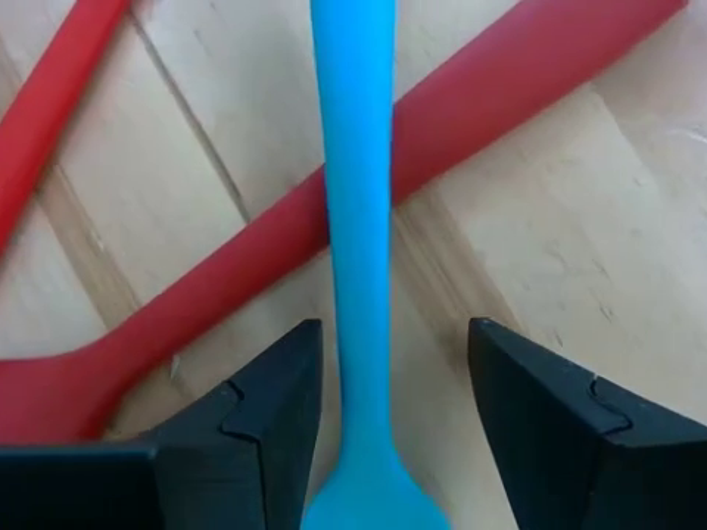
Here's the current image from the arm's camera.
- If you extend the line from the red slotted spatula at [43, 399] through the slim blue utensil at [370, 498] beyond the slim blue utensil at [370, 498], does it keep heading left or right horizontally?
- right
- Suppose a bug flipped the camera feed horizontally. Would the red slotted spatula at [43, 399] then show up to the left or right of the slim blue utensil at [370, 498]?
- right
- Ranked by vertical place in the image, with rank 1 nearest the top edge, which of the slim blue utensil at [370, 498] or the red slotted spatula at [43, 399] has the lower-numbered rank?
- the red slotted spatula
